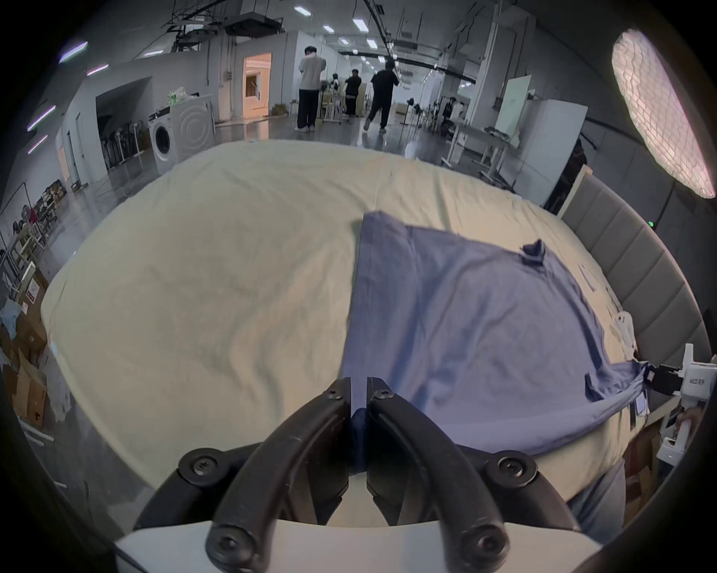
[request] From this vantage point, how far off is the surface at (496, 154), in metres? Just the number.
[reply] 2.615
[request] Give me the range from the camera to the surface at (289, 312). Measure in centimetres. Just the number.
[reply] 25.5
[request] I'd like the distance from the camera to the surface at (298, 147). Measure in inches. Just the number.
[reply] 29.3
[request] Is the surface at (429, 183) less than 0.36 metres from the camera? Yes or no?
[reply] no
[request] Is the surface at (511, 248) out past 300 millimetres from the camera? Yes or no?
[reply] yes
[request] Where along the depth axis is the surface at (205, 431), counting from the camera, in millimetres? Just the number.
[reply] 146
